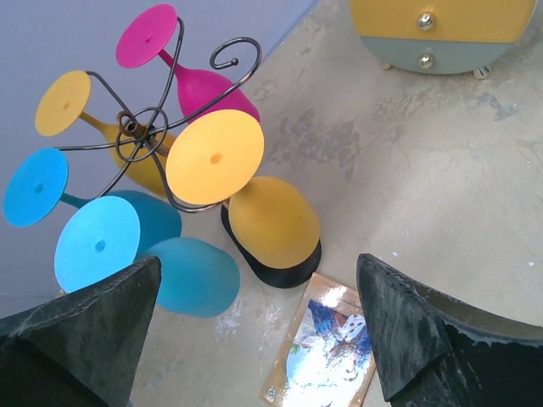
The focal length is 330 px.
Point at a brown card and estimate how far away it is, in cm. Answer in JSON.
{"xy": [325, 364], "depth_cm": 46.2}
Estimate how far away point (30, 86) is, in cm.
49.4
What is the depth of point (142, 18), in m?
0.330
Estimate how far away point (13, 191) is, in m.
0.297
